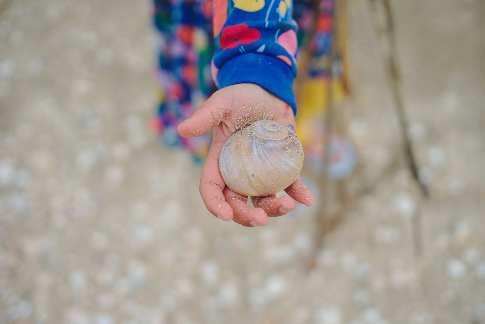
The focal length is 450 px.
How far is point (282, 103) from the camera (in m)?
0.365
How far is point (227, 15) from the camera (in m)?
0.353
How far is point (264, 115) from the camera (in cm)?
35.6
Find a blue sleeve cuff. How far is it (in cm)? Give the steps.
Pixel: (260, 75)
Opposite edges: (224, 64), (292, 85)
Apparent span = √((292 − 224)² + (85 − 64)²) = 71 px
Actual span ≈ 5.5 cm
Depth = focal length × actual span ÷ apparent span = 450 × 5.5 ÷ 71 = 34.9 cm
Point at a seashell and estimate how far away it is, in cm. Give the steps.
Pixel: (261, 159)
Opposite edges: (221, 174), (300, 143)
Apparent span = √((300 − 221)² + (174 − 143)²) = 85 px
Actual span ≈ 6.2 cm
Depth = focal length × actual span ÷ apparent span = 450 × 6.2 ÷ 85 = 32.8 cm
